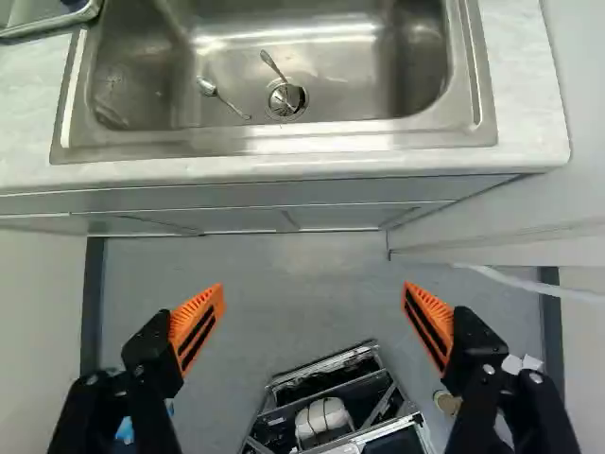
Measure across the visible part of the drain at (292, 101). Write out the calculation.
Real span: about 9.8 cm
Opposite edges: (268, 100), (307, 102)
Span in the image = sqrt((307 - 268)^2 + (102 - 100)^2) = 39 px
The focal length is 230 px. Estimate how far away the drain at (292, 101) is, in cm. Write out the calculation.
Depth = focal length * real span / span in the image = 230 * 9.8 / 39 = 57.8 cm
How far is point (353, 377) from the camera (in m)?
1.069
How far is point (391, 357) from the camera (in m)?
1.134
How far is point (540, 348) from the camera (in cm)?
110.2
